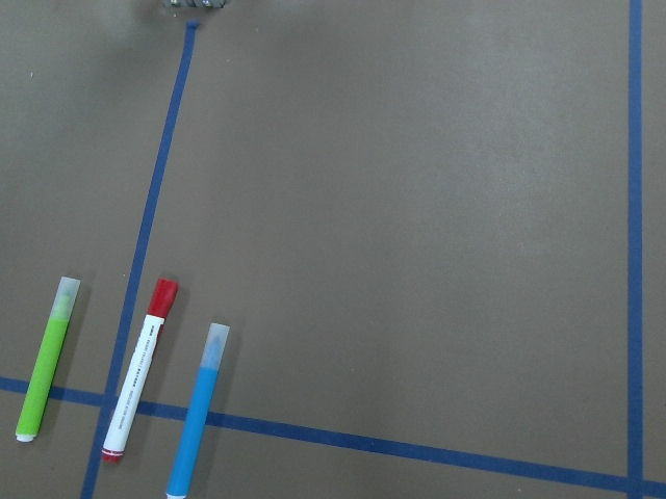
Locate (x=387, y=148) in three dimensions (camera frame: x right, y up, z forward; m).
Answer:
(0.047, 0.086, 0.413)

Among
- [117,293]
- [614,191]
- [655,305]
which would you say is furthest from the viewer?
[117,293]

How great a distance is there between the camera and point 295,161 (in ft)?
1.381

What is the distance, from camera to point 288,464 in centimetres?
35.9

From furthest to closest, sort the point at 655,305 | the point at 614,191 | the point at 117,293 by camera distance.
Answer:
the point at 117,293
the point at 614,191
the point at 655,305

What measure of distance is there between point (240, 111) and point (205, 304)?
0.583 feet

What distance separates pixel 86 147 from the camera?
0.451 metres

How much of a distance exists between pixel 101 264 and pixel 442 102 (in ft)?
1.082

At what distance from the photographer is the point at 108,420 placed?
1.263ft

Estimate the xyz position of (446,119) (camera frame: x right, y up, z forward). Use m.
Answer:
(0.098, 0.111, 0.413)

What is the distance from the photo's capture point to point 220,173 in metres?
0.427

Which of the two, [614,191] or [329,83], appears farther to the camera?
[329,83]

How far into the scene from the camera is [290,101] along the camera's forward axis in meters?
0.436

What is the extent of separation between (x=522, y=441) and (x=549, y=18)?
356 millimetres

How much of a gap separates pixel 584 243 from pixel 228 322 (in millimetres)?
289

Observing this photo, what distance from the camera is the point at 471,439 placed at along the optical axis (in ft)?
1.143

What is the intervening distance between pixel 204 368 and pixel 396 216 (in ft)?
0.642

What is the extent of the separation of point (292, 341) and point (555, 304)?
8.02 inches

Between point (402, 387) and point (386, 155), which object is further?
point (386, 155)

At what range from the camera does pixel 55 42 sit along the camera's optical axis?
48.7 cm

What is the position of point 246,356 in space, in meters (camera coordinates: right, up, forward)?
(-0.070, -0.087, 0.384)

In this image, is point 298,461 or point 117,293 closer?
point 298,461

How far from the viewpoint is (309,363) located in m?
0.376
